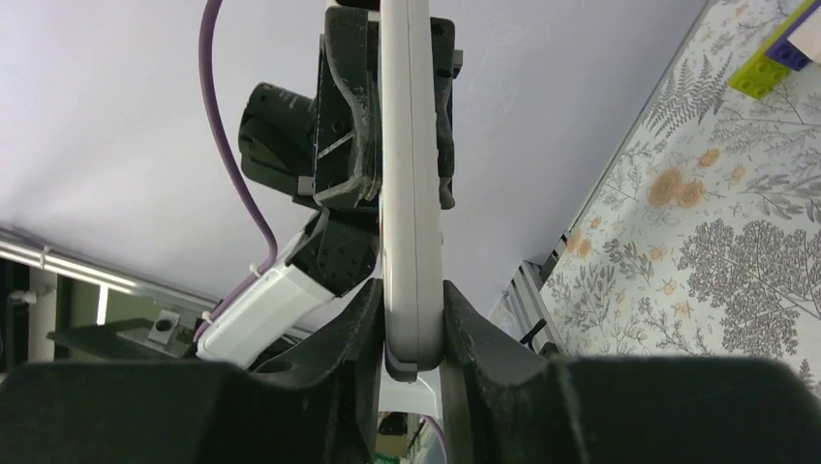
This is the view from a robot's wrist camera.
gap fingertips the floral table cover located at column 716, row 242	0.345 m
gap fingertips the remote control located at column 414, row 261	0.036 m
